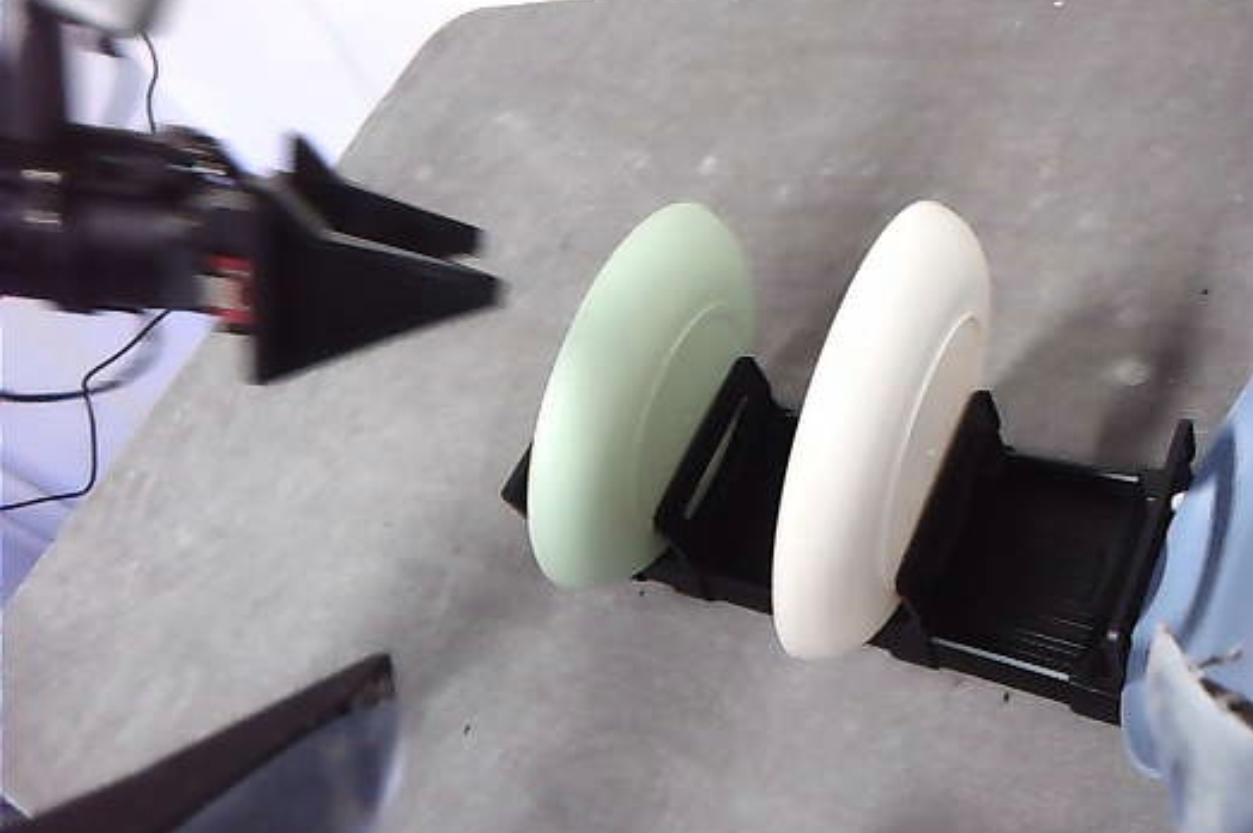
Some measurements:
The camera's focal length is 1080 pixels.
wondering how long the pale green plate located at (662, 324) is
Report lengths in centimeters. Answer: 18.5
